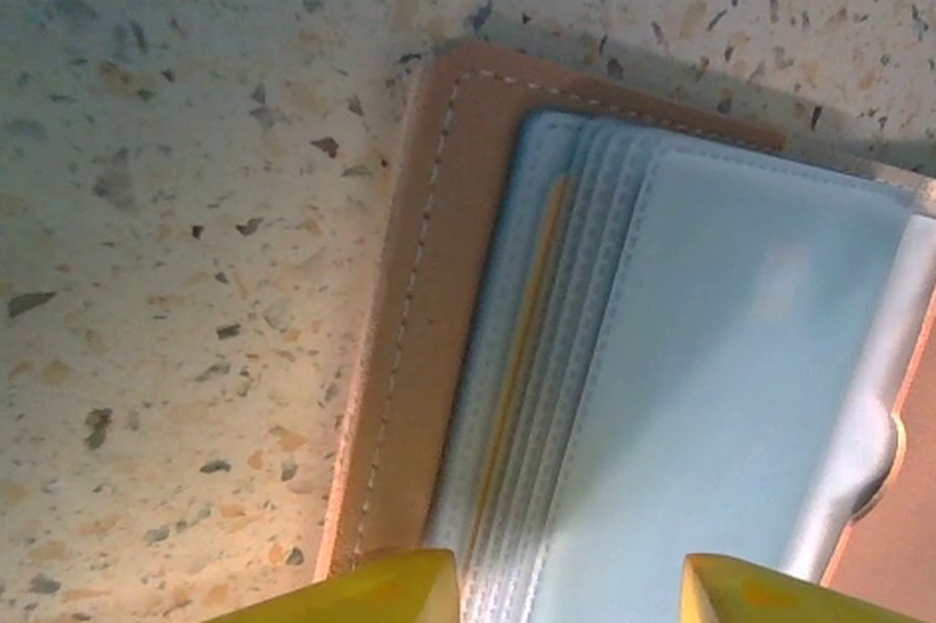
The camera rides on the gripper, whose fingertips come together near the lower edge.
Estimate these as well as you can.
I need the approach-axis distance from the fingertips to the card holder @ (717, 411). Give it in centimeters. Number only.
2.2

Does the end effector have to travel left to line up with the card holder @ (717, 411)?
Nope.

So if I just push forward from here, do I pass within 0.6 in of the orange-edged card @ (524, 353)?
Nope.

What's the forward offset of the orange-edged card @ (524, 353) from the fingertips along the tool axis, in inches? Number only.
0.4

